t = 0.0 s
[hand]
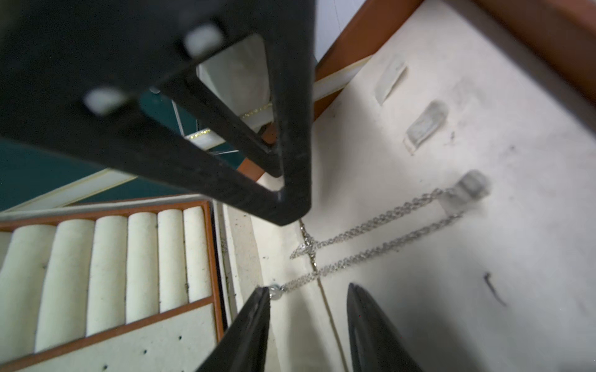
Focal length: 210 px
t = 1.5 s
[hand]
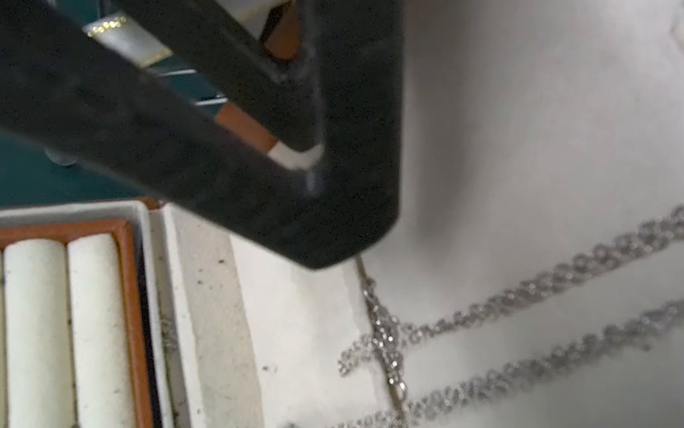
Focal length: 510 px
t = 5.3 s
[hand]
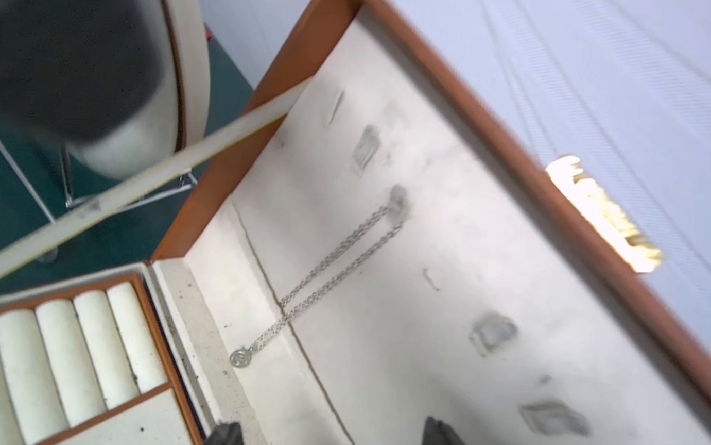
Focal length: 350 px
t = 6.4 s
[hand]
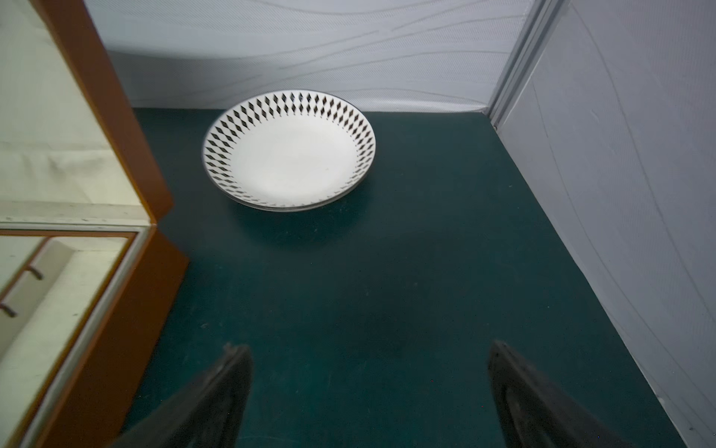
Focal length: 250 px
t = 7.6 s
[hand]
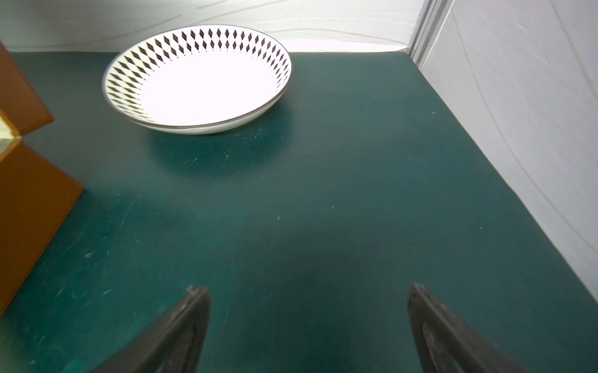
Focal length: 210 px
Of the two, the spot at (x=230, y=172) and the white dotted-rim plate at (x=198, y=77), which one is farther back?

The white dotted-rim plate at (x=198, y=77)

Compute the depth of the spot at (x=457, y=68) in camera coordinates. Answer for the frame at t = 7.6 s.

0.335 m

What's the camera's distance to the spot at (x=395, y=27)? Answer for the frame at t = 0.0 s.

0.092 m

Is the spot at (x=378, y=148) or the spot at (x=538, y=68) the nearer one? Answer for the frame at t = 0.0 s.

The spot at (x=538, y=68)

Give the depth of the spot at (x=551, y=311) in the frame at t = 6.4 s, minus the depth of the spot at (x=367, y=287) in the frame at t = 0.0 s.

0.182 m

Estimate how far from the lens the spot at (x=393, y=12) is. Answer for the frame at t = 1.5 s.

0.057 m

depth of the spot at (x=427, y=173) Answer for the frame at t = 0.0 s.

0.078 m

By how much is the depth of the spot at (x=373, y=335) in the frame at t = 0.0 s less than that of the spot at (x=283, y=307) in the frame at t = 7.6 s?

0.094 m

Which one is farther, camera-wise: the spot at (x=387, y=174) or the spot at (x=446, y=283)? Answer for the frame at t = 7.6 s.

The spot at (x=387, y=174)

